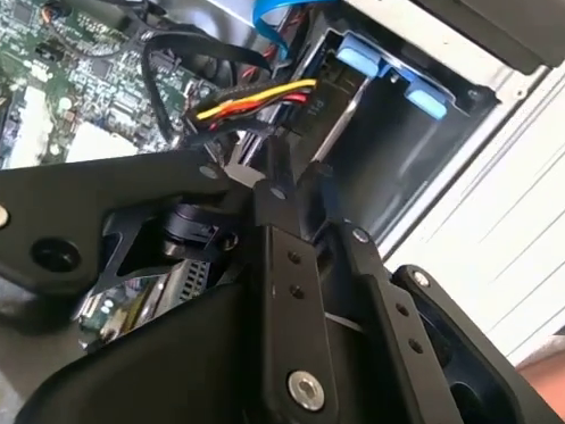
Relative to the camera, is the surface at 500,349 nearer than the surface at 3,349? no
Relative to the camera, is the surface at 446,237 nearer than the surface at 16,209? no
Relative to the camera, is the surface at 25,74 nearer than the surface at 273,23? no
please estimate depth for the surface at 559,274 405 mm
